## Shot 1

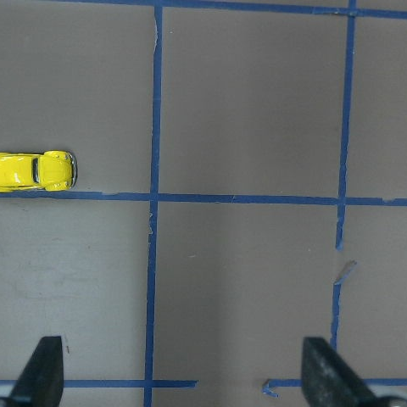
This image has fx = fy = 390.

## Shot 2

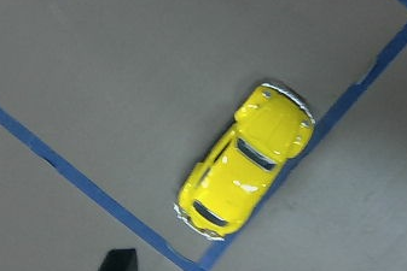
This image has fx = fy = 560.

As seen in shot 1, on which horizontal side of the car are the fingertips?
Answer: right
